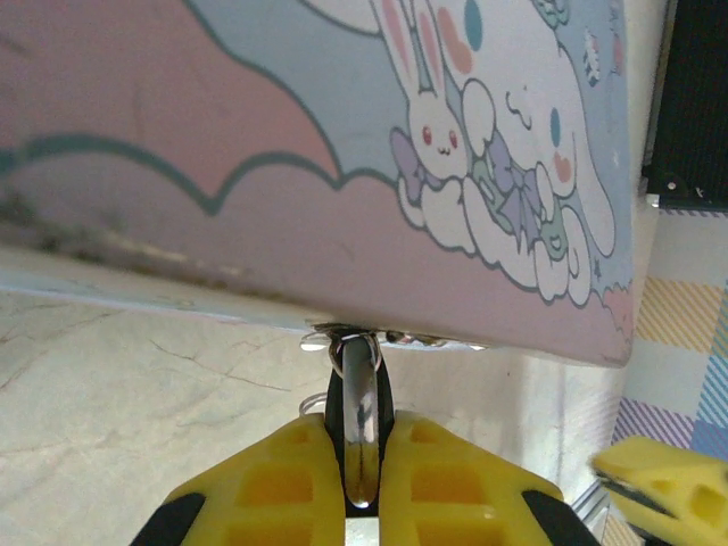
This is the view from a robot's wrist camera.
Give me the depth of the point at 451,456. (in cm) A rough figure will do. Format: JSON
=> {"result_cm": 7}
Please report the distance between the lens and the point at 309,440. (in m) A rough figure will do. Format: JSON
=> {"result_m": 0.08}
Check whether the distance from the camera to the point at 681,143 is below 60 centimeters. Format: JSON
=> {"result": true}
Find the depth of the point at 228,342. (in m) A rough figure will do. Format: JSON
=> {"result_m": 0.15}
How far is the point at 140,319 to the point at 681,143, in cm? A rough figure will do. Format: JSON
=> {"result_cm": 51}
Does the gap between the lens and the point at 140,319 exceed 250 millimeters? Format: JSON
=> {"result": false}
